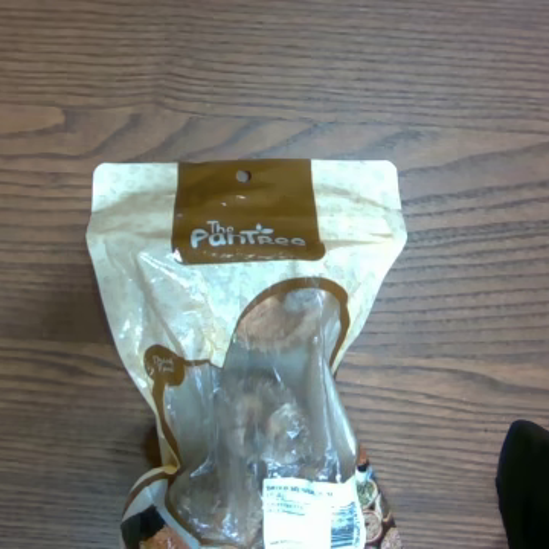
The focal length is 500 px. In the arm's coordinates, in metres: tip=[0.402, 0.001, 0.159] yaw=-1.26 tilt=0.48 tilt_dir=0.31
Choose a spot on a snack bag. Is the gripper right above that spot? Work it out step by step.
Snack bag: at (246, 249)
Spot straight below the gripper: (212, 354)
Offset right in the picture ≈ 0.016 m
Offset up in the picture ≈ 0.049 m
Picture right, in the arm's axes = (cos(yaw), sin(yaw)) = (cos(-1.26), sin(-1.26)) = (0.306, -0.952)
Picture up, in the arm's axes = (-sin(yaw), cos(yaw)) = (0.952, 0.306)
Move = offset right · picture right + offset up · picture up = 0.016 · (0.306, -0.952) + 0.049 · (0.952, 0.306) = (0.052, 0.000) m
Target = tip + move = (0.402, 0.001) + (0.052, 0.000) = (0.454, 0.001) m
Length of the move = √(0.052² + 0.000²) = 0.052 m
Lined up (within 0.02 m)? 0.052 ≥ 0.02, so no
